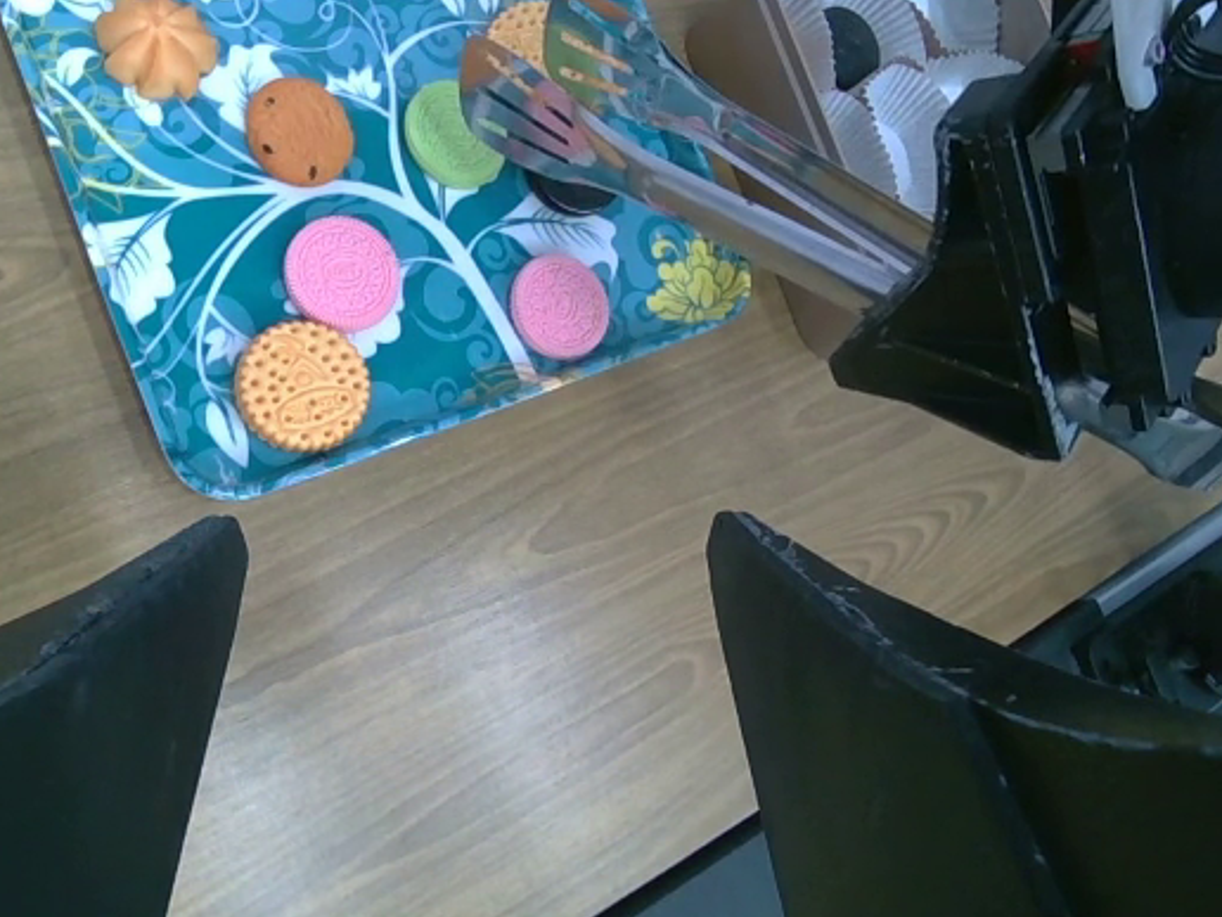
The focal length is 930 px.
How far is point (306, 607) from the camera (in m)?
0.331
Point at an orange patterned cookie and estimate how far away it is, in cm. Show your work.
Position in the image: (301, 387)
Opposite edges: (235, 387), (370, 387)
Span in the image = 370 - 235 = 135 px
Physical span: about 4.8 cm
Distance from the camera = focal length * physical span / span in the image = 930 * 4.8 / 135 = 33.1 cm
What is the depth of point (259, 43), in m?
0.359
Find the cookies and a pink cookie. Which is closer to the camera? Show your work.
Cookies: pixel (346, 271), depth: about 34.9 cm
Pink cookie: pixel (560, 304), depth: about 38.5 cm
Compare the depths: 34.9 < 38.5
Closer: cookies
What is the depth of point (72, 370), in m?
0.314
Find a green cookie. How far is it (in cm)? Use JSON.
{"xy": [453, 129], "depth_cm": 37.9}
